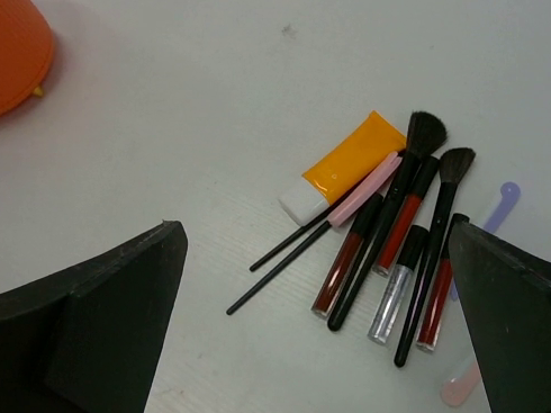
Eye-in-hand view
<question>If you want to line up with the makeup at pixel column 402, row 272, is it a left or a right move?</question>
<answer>right</answer>
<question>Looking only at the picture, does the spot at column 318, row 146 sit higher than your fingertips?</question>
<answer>yes</answer>
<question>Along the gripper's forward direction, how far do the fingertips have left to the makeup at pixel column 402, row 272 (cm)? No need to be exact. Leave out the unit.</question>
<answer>7</answer>
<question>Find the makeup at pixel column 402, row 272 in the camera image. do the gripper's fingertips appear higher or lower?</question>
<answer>higher</answer>
